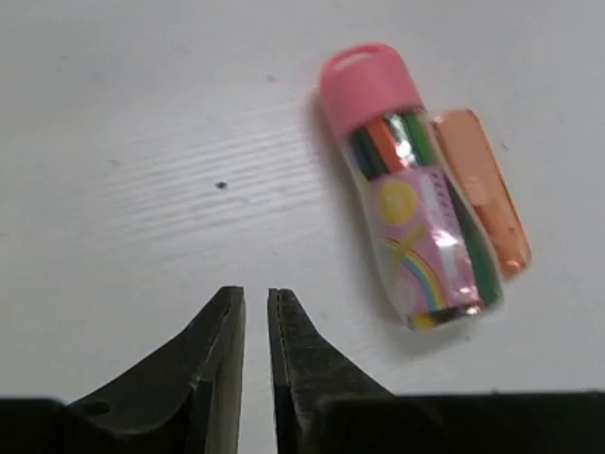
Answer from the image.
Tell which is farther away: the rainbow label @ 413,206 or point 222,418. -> the rainbow label @ 413,206
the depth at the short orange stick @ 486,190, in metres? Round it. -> 0.28 metres
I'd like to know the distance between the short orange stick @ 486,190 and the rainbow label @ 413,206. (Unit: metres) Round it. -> 0.06 metres
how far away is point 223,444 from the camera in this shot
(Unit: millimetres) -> 112 millimetres
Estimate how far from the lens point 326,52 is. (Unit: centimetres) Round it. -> 29 centimetres
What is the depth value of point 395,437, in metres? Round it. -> 0.03 metres
